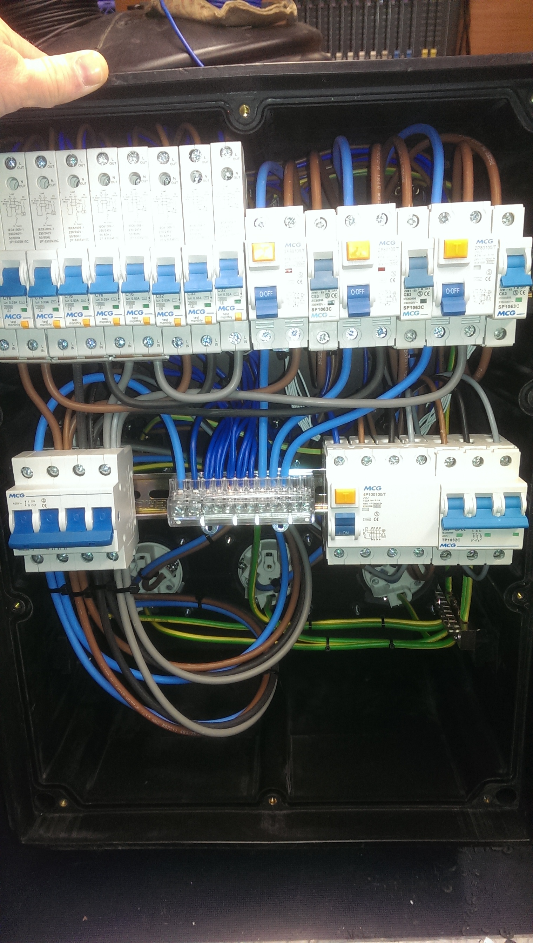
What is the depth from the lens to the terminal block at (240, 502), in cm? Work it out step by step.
Opposite edges: (167, 504), (314, 497)
True span across the view ≈ 10.6 cm
Span in the image = √((314 − 167)² + (504 − 497)²) = 147 px
Focal length ≈ 700 px
Distance = focal length × true span ÷ span in the image = 700 × 10.6 ÷ 147 = 50.5 cm
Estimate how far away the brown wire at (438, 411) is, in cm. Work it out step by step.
Opposite edges: (423, 374), (445, 444)
True span across the view ≈ 5.1 cm
Span in the image = √((445 − 423)² + (444 − 374)²) = 73 px
Distance = focal length × true span ÷ span in the image = 700 × 5.1 ÷ 73 = 48.9 cm
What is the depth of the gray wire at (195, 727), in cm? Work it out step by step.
Opposite edges: (116, 583), (275, 690)
True span across the view ≈ 14.9 cm
Span in the image = √((275 − 116)² + (690 − 583)²) = 192 px
Distance = focal length × true span ÷ span in the image = 700 × 14.9 ÷ 192 = 54.3 cm
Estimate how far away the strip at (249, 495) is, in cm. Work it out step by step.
Opposite edges: (166, 502), (314, 497)
True span across the view ≈ 10.6 cm
Span in the image = √((314 − 166)² + (502 − 497)²) = 148 px
Distance = focal length × true span ÷ span in the image = 700 × 10.6 ÷ 148 = 50.1 cm
